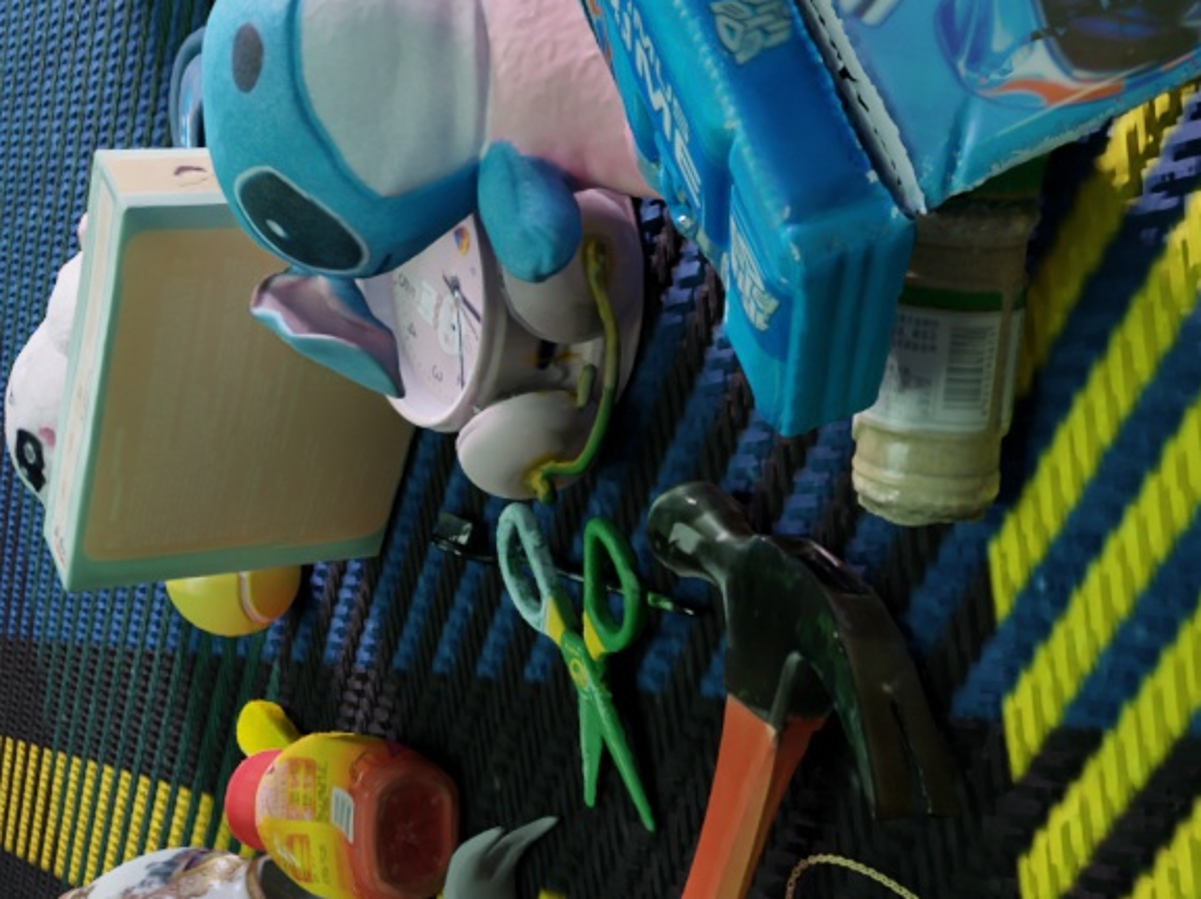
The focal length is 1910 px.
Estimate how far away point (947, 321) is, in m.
0.451
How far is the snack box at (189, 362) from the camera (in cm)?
75.8
